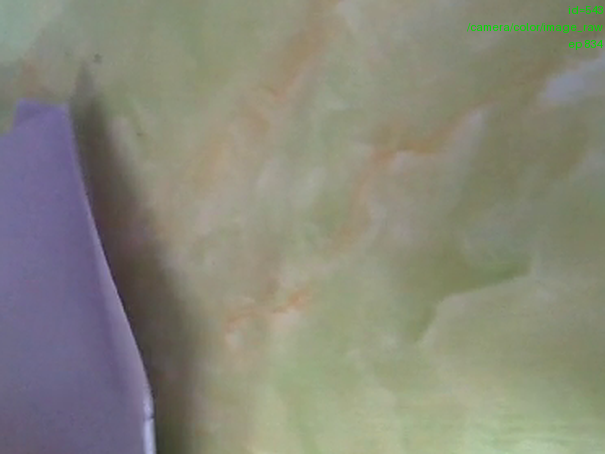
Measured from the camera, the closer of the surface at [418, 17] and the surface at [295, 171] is the surface at [418, 17].
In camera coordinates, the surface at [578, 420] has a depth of 10.5 centimetres.
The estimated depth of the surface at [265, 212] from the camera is 14.6 centimetres.
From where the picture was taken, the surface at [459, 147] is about 11.2 centimetres away.
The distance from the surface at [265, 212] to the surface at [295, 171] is 1.3 centimetres.
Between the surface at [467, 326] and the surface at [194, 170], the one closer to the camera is the surface at [467, 326].
